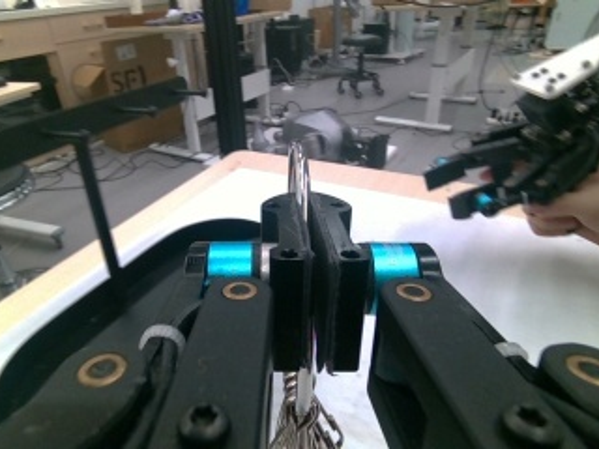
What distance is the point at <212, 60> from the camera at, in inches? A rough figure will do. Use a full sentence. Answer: The point at <212, 60> has a depth from the camera of 52 in.
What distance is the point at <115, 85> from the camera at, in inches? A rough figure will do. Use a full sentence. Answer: The point at <115, 85> has a depth from the camera of 90 in.
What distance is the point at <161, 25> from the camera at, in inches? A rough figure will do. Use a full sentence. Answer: The point at <161, 25> has a depth from the camera of 77 in.
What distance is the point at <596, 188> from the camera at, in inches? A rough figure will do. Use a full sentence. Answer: The point at <596, 188> has a depth from the camera of 14 in.
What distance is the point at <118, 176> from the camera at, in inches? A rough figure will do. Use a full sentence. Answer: The point at <118, 176> has a depth from the camera of 85 in.
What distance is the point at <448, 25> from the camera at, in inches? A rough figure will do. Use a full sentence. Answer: The point at <448, 25> has a depth from the camera of 100 in.
